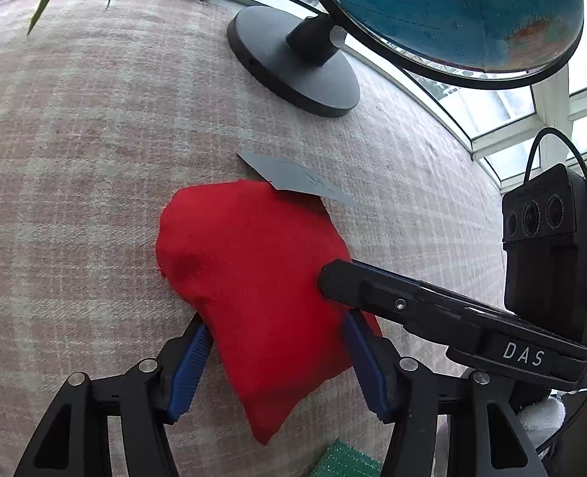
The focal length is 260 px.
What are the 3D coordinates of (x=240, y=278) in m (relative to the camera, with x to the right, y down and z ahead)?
(-0.022, 0.017, 0.106)

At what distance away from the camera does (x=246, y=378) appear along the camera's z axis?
9.8 cm

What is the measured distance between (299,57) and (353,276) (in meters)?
0.219

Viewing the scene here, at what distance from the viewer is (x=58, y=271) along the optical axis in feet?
0.276

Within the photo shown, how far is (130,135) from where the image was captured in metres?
0.120

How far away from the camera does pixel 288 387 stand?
0.347ft

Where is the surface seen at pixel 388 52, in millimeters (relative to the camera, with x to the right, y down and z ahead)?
(93, -177, 191)

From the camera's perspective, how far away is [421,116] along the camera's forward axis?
43.8cm

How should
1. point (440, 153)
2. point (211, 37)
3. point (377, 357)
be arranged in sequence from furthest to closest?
1. point (440, 153)
2. point (211, 37)
3. point (377, 357)

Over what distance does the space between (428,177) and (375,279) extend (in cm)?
32.1

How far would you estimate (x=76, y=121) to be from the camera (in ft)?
0.327

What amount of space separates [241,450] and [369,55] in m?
0.514

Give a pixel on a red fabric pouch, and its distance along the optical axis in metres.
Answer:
(251, 269), 0.109 metres

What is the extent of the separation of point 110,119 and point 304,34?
0.662 feet

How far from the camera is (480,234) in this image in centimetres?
50.0

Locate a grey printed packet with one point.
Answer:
[298,178]

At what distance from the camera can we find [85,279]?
92mm

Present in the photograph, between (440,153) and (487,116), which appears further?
(487,116)

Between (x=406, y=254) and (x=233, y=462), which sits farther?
(x=406, y=254)
